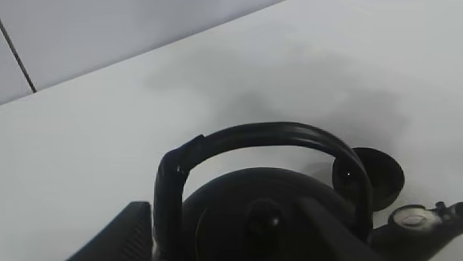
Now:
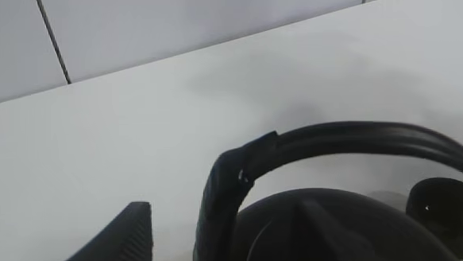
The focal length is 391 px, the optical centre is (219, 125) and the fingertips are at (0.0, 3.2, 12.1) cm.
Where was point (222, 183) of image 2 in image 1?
[166, 175]
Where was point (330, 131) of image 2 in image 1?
[239, 132]
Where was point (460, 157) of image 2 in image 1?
[335, 147]
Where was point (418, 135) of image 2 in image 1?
[306, 131]
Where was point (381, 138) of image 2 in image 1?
[278, 134]
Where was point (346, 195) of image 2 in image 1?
[275, 173]
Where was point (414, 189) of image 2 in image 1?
[338, 159]
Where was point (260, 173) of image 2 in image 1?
[192, 166]
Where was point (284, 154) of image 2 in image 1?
[208, 151]
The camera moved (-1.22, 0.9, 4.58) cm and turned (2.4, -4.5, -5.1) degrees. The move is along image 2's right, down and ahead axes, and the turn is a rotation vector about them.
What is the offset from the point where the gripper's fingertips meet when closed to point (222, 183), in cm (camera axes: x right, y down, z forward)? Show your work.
Match in image 1: (166, 175)
Lens distortion: small
Without the rotation = (166, 175) rotated by (-2.4, 4.5, 5.1) degrees = (192, 188)
Disparity in x = 192 - 222 = -30 px
Pixels from centre = 192 - 219 = -27 px
Depth = (focal length * move right - pixels from centre * move ahead) / disparity = (391 * (-1.22) - (-27) * 4.58) / (-30) = (-477.02 - (-123.66)) / (-30) = -353.36 / (-30) = 11.8 cm
Right of the camera = (x - centre x) * depth / focal length = (222 - 219) * 11.8 / 391 = 0.1 cm
Down from the camera = (y - centre y) * depth / focal length = (183 - 125) * 11.8 / 391 = 1.8 cm
From the fingertips = (right, down, depth) - fingertips = (0.1, 1.8, 11.8) - (0.0, 3.2, 12.1) = (0.1, -1.4, -0.3) cm
Between the fingers? maybe
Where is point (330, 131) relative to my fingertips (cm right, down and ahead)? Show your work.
Match in image 1: (239, 132)
Lens distortion: small
Without the rotation = (239, 132) rotated by (-2.4, 4.5, 5.1) degrees = (269, 152)
Disparity in x = 269 - 330 = -61 px
Pixels from centre = 269 - 219 = 50 px
Depth = (focal length * move right - pixels from centre * move ahead) / disparity = (391 * (-1.22) - 50 * 4.58) / (-61) = (-477.02 - 229) / (-61) = -706.02 / (-61) = 11.6 cm
Right of the camera = (x - centre x) * depth / focal length = (330 - 219) * 11.6 / 391 = 3.3 cm
Down from the camera = (y - centre y) * depth / focal length = (131 - 125) * 11.6 / 391 = 0.2 cm
From the fingertips = (right, down, depth) - fingertips = (3.3, 0.2, 11.6) - (0.0, 3.2, 12.1) = (3.3, -3.0, -0.5) cm
Between the fingers? no
